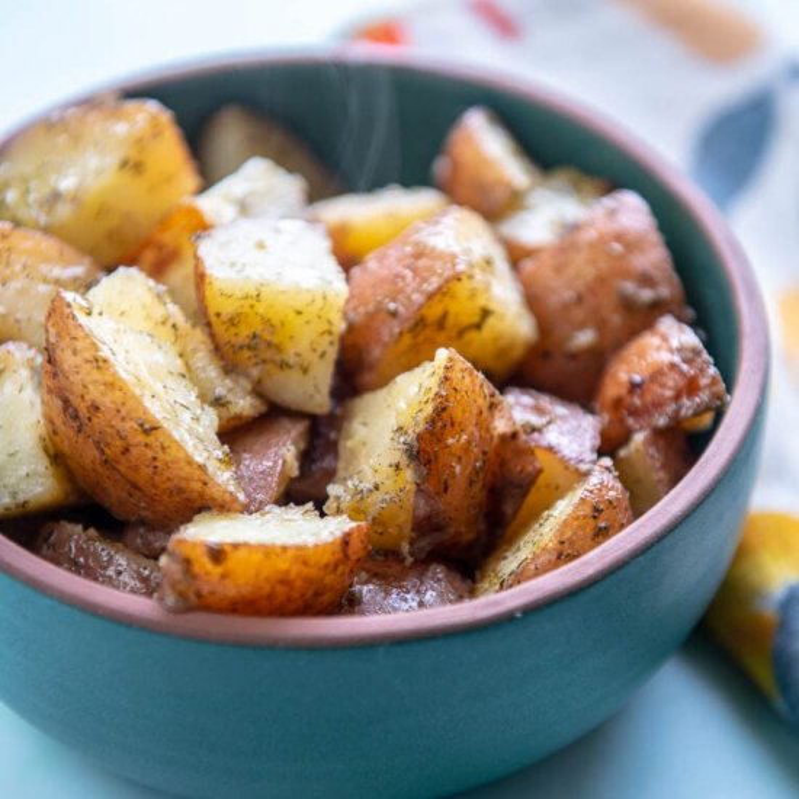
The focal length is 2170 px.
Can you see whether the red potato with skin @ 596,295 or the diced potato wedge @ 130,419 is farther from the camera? the red potato with skin
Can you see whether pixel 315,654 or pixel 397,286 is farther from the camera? pixel 397,286
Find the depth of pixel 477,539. around 39.6 cm
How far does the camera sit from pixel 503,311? around 41.3 cm
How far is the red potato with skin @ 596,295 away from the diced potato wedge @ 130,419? around 10.7 cm
